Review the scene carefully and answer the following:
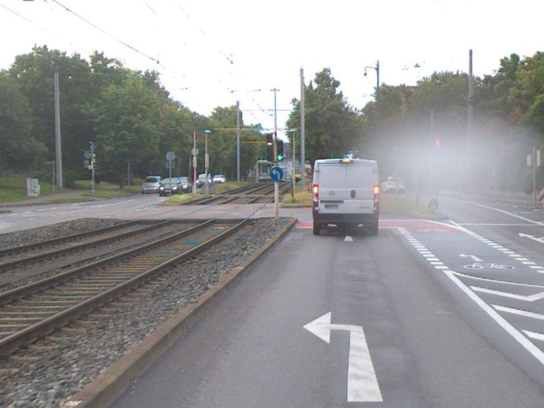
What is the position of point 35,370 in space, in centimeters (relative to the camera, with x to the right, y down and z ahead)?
(-206, 139, 883)

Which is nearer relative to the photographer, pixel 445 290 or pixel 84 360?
pixel 84 360

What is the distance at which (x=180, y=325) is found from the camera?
393 inches

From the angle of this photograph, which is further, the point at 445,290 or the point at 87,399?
the point at 445,290

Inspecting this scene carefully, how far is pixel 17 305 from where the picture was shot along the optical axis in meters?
15.0

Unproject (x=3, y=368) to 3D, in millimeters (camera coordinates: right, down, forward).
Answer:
(-2502, 1468, 9465)

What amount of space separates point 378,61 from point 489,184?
84.2ft

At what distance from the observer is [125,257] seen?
23422mm

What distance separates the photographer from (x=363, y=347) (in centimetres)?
935

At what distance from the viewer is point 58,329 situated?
11806 mm

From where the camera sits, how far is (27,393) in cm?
735

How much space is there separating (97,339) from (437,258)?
38.2 ft

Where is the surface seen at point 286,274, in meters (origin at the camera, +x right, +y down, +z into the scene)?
(0.26, 1.16, 16.77)

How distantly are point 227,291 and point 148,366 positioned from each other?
5.71 metres

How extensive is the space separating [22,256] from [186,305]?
14719 mm

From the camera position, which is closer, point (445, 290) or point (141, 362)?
point (141, 362)

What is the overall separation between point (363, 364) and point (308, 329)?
6.38ft

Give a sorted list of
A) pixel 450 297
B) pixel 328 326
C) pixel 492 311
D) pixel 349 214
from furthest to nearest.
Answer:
pixel 349 214 → pixel 450 297 → pixel 492 311 → pixel 328 326

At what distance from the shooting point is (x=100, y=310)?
45.3ft

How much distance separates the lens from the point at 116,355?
8276 millimetres

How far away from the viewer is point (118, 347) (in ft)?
29.8

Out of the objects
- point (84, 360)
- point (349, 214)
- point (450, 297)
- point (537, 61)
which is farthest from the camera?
point (537, 61)

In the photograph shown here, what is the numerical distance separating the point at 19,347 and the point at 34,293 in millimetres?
5648
